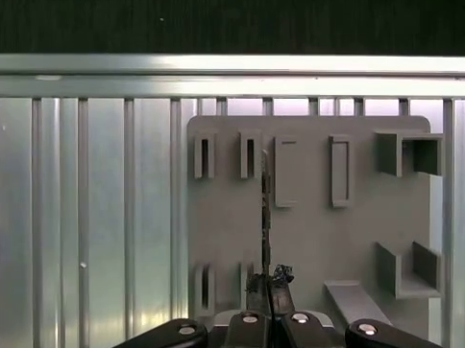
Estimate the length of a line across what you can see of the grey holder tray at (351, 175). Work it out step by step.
True size: about 20.4 cm
Opposite edges: (189, 226), (428, 226)
Size in pixels = 428 - 189 = 239 px
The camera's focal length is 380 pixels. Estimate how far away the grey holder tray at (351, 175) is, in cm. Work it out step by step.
Distance = focal length * true size / size in pixels = 380 * 20.4 / 239 = 32.4 cm
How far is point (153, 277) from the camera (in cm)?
32.7
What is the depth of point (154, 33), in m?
1.123
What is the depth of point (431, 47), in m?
1.141
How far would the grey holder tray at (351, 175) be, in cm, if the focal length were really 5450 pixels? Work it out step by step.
Distance = focal length * true size / size in pixels = 5450 * 20.4 / 239 = 465.2 cm
